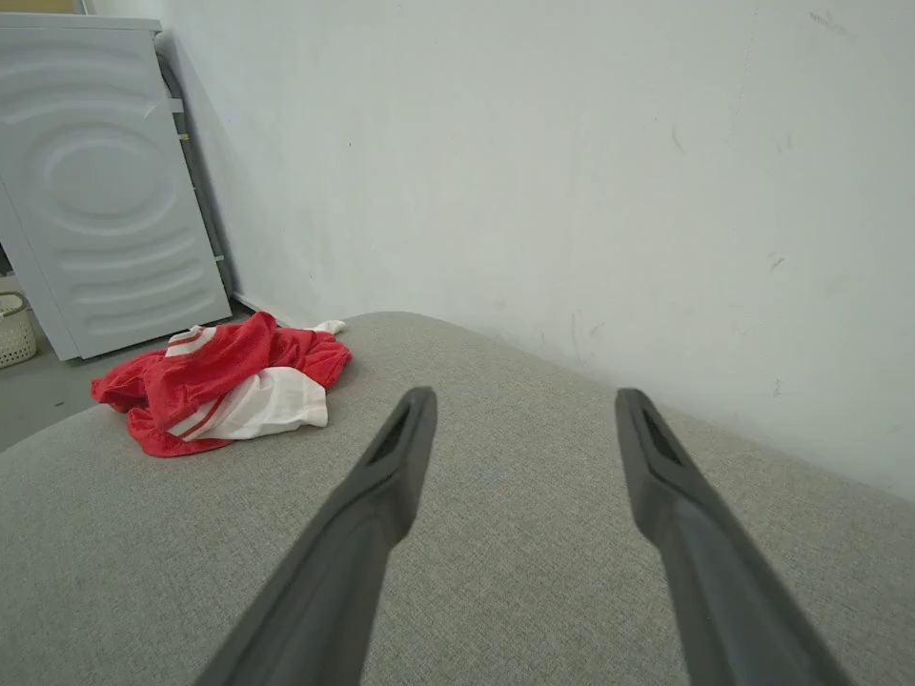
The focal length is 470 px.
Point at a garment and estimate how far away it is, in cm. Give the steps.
Pixel: (235, 384)
Edges: (113, 406), (350, 356)
Apparent size = sqrt((350 - 113)^2 + (406 - 356)^2) = 242 px
True size ≈ 21.7 cm
Distance = focal length * true size / apparent size = 470 * 21.7 / 242 = 42.1 cm
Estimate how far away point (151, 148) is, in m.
1.328
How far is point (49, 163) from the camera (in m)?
1.182
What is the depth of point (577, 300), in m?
0.619
